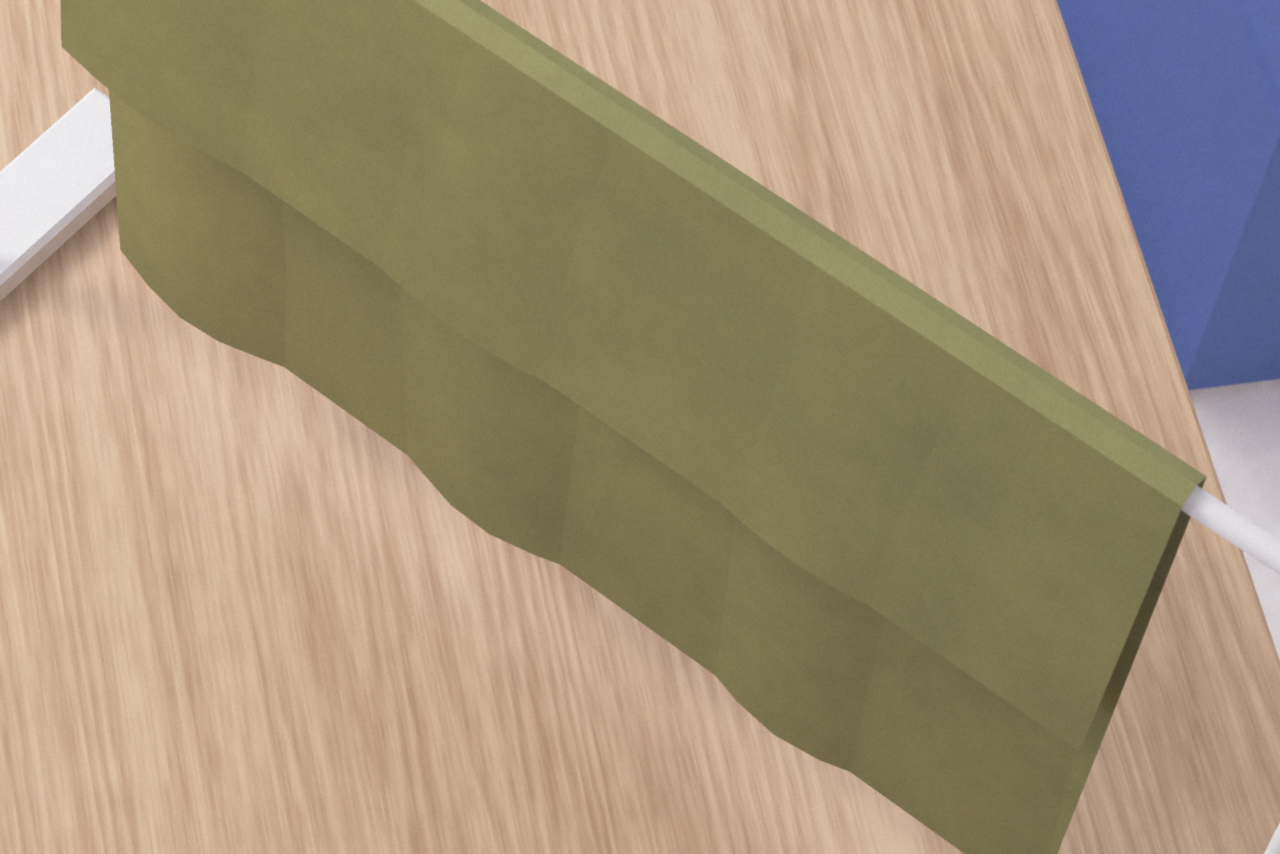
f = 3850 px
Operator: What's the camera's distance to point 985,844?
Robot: Around 107.4cm.
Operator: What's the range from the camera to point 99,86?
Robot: That's 127.0cm.
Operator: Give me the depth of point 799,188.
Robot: Roughly 127.5cm.
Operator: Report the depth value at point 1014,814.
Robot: 105.1cm from the camera.
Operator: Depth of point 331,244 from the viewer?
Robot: 108.1cm, roughly.
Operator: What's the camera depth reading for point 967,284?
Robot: Roughly 126.0cm.
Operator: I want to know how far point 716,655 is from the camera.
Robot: 110.0cm from the camera.
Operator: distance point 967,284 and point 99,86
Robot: About 29.3cm, straight-line.
